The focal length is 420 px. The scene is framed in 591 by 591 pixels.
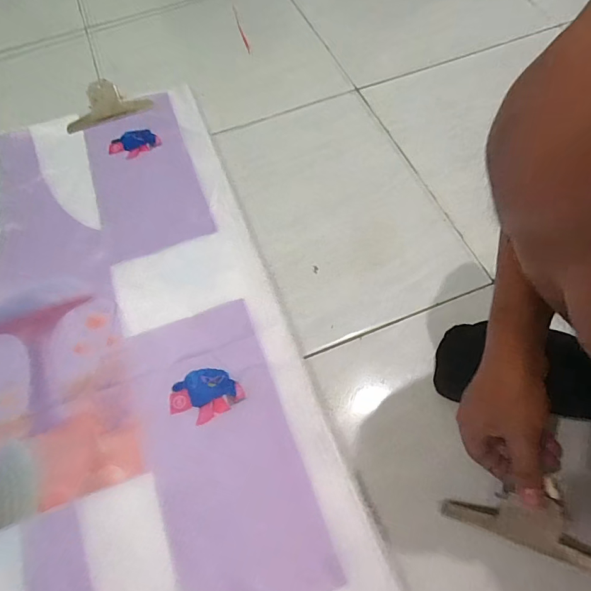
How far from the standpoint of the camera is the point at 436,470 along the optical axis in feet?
1.394

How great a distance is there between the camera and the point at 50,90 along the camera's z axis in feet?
2.364

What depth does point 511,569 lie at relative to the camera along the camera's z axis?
0.389m

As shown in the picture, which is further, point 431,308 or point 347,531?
point 431,308

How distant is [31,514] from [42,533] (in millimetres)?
22

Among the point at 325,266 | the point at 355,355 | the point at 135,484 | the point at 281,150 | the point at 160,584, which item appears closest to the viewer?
the point at 160,584

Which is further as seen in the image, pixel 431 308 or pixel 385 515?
pixel 431 308

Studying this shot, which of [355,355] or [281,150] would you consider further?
[281,150]

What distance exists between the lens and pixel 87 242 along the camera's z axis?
557 mm

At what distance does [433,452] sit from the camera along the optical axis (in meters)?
0.433

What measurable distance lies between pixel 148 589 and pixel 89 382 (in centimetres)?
21.6

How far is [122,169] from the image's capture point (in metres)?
0.615

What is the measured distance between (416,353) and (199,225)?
32.5 centimetres

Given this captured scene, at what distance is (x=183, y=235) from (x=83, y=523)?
13.52 inches

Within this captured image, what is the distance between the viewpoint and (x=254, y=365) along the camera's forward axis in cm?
46.7

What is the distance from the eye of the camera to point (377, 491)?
16.54 inches

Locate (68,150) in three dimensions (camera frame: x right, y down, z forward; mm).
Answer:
(-345, -220, 630)

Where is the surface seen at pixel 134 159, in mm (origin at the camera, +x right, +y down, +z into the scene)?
(-241, -204, 620)

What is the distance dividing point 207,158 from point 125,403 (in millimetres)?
359

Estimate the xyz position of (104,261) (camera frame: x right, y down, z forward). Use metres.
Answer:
(-0.248, -0.044, 0.541)

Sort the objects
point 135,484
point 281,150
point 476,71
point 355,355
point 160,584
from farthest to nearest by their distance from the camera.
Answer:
point 476,71 → point 281,150 → point 355,355 → point 135,484 → point 160,584

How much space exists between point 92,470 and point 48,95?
2.103ft

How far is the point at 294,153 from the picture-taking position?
635mm
